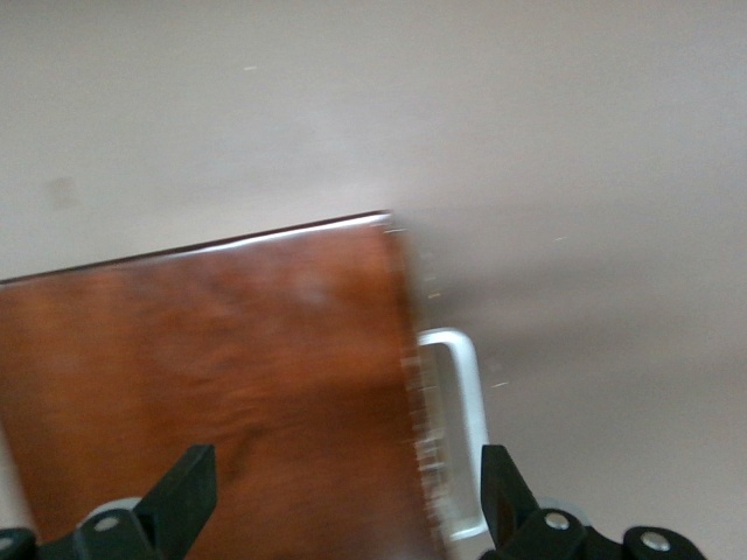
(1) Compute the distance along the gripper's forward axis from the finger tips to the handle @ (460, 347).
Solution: 171 millimetres
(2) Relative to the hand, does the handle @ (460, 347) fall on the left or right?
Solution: right
